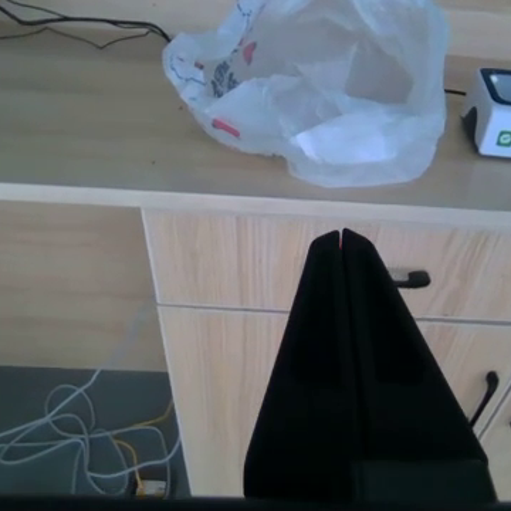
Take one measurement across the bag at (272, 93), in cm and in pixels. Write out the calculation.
True span ≈ 24.6 cm
Edges: (179, 93), (443, 93)
Span in pixels = 443 − 179 = 264 px
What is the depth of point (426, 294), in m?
0.508
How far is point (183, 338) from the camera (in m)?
0.547
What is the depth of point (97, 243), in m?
1.039
